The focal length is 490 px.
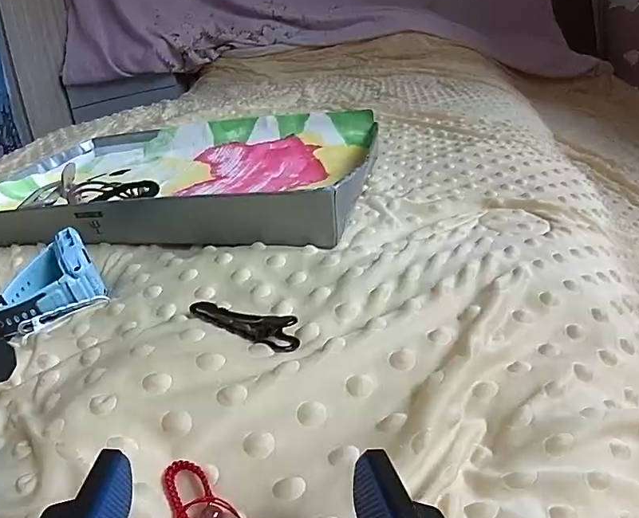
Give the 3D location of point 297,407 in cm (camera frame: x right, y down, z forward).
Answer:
(-0.7, 5.4, 17.3)

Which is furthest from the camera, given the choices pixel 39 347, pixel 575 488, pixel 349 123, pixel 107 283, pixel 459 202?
pixel 349 123

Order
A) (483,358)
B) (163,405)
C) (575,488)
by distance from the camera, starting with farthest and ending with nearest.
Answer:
(483,358) > (163,405) > (575,488)

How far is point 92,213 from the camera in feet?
0.981

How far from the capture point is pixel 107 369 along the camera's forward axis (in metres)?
0.183

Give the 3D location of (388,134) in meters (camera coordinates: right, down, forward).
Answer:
(0.083, -0.147, 0.563)

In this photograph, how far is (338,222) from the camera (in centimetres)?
28.3

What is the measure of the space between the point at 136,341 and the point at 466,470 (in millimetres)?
143

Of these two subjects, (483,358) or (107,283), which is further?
(107,283)

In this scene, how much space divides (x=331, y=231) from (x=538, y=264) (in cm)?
11.8

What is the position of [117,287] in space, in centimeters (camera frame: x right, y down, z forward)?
(-11.5, 1.4, 26.5)

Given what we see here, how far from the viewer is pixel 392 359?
193mm

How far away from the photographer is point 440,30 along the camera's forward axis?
51.21 inches

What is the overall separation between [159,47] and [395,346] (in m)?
1.494

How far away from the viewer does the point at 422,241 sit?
281 mm

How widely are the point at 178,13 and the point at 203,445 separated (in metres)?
1.636

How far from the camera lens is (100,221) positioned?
30.2 cm

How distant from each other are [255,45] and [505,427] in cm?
147.0

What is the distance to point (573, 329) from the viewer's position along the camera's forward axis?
212 mm

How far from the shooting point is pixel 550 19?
1.475 metres

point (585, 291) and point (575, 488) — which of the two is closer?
point (575, 488)

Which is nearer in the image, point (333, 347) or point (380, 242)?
point (333, 347)

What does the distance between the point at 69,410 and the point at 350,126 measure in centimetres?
39.8
